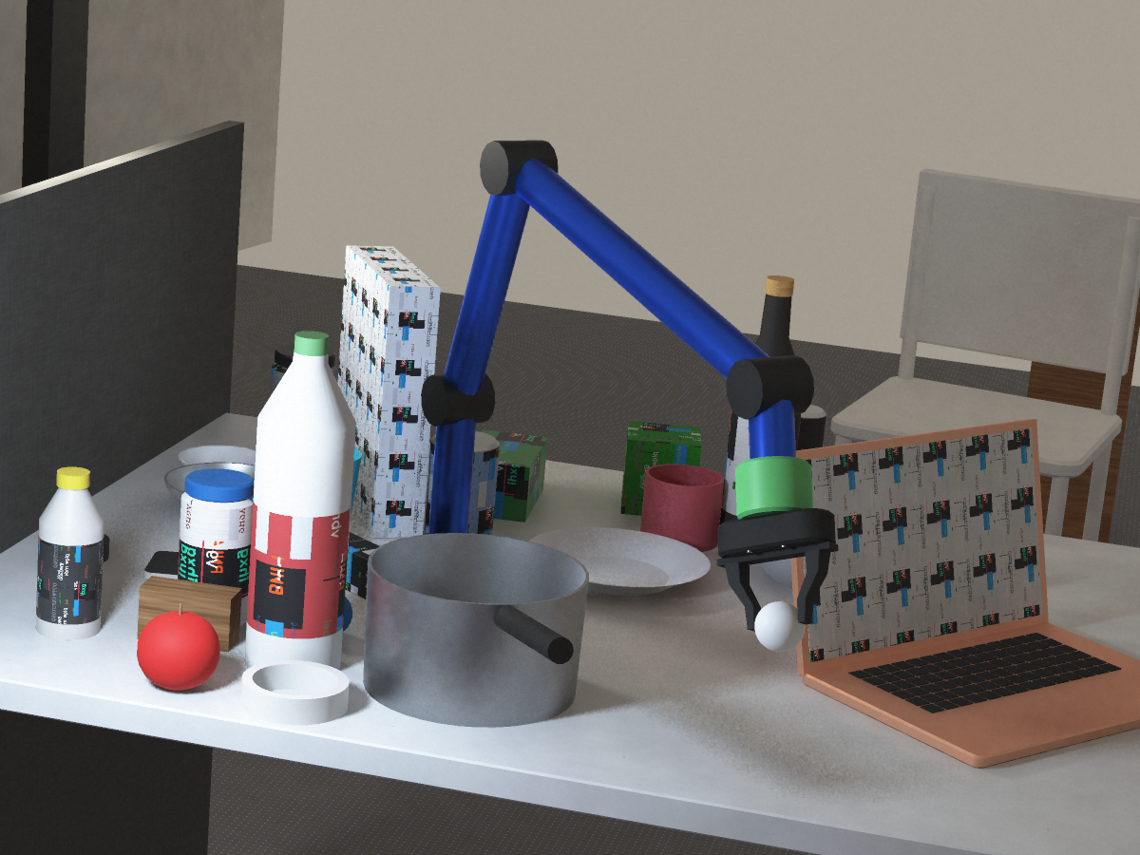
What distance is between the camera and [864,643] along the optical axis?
7.957 feet

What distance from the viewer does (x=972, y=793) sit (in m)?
2.16

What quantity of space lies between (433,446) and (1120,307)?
2139mm

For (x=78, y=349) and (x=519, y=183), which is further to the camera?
(x=78, y=349)

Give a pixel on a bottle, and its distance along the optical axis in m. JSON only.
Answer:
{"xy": [70, 560], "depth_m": 2.313}

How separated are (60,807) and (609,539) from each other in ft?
2.24

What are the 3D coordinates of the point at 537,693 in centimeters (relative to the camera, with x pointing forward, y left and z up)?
(222.4, 2.9, -23.5)

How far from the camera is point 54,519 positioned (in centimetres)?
230.9

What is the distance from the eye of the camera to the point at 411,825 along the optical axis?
369.1 centimetres

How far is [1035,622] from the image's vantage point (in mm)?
2573

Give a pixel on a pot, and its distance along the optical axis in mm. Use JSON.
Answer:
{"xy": [473, 640], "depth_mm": 2188}

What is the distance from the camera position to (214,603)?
7.637 feet

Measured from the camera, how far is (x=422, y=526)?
2.72 m

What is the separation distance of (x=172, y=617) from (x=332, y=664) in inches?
6.40

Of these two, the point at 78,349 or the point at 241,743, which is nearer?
the point at 241,743

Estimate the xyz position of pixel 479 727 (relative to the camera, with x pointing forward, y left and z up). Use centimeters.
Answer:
(221.1, 7.9, -26.3)

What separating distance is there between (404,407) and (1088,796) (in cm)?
86.6

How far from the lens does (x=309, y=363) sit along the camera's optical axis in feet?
7.33
